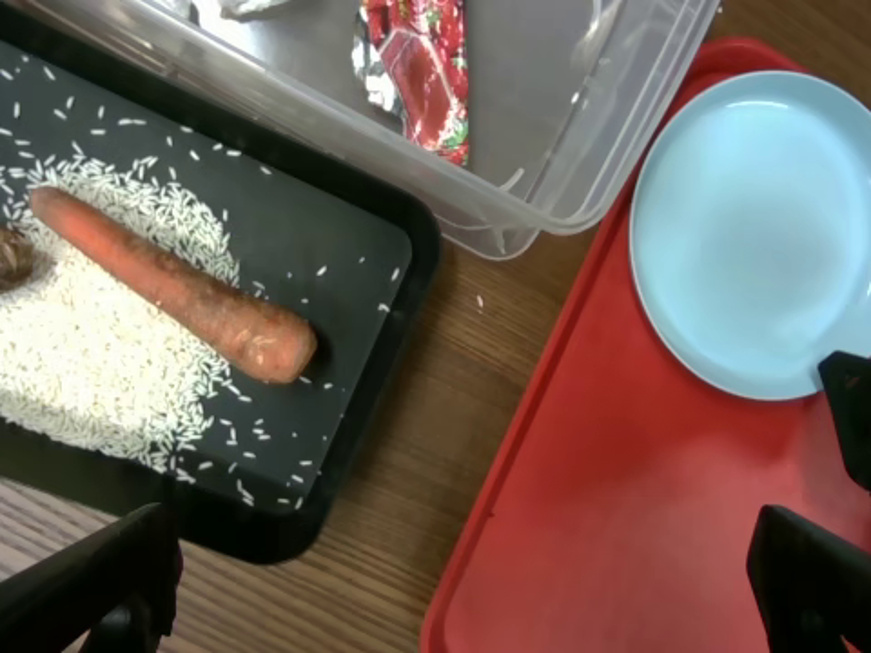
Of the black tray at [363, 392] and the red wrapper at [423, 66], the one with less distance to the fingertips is the black tray.
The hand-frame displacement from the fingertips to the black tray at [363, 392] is 54 mm to the left, 93 mm down and 190 mm forward.
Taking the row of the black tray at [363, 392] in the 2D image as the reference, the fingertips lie below it.
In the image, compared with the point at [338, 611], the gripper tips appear higher.
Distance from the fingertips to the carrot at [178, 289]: 222 mm.
